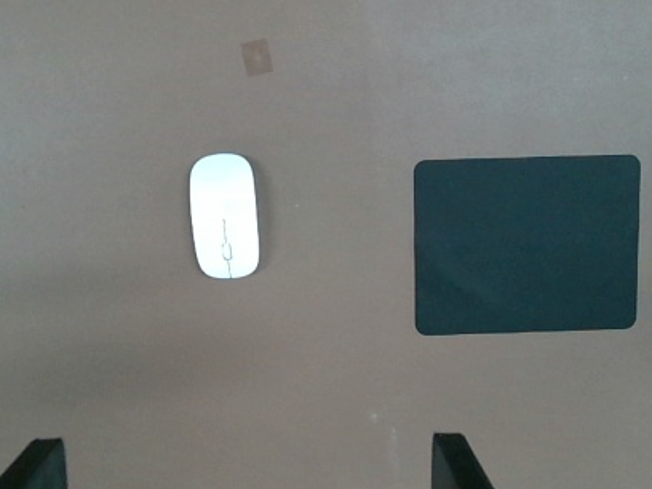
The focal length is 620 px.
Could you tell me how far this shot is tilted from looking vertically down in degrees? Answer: 10°
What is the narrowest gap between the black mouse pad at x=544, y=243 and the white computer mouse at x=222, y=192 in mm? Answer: 141 mm
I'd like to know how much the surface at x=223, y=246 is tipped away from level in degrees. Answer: 1°
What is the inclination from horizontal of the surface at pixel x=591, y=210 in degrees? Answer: 1°
